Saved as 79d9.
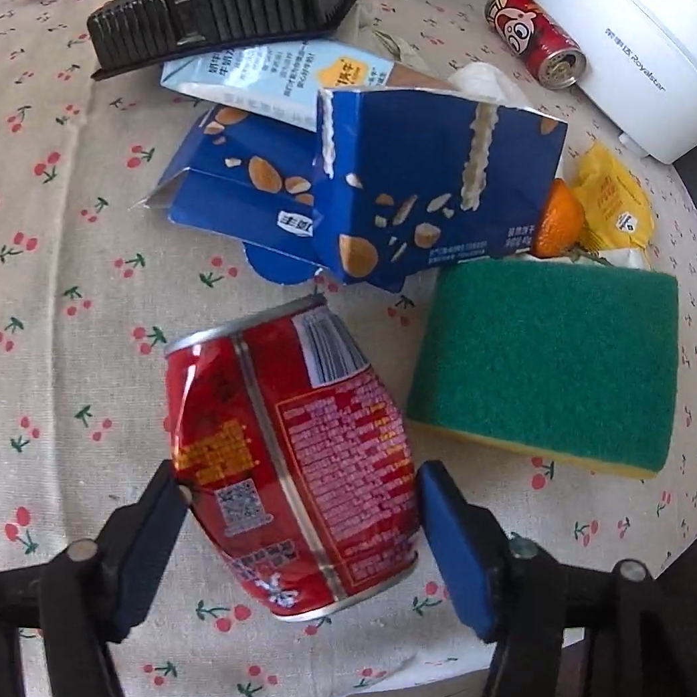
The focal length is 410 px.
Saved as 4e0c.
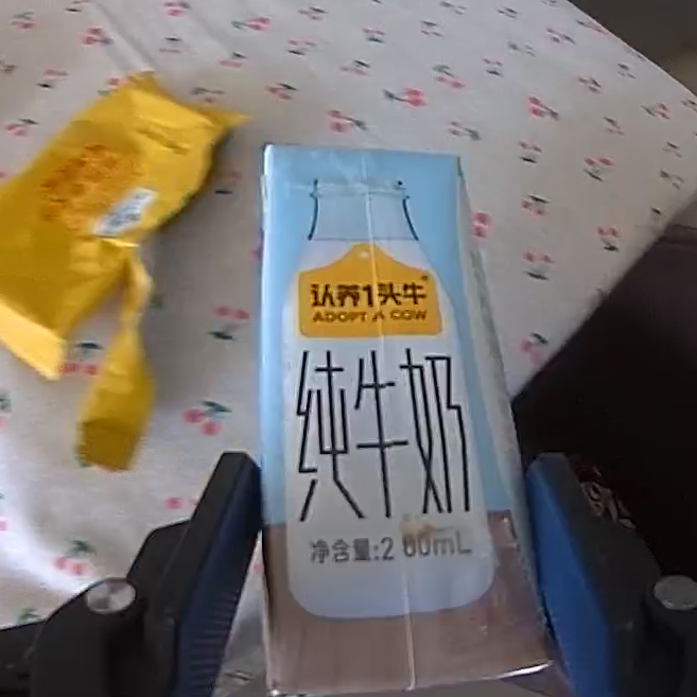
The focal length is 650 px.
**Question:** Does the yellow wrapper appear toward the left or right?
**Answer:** Left.

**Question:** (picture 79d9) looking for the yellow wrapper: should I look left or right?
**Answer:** Right.

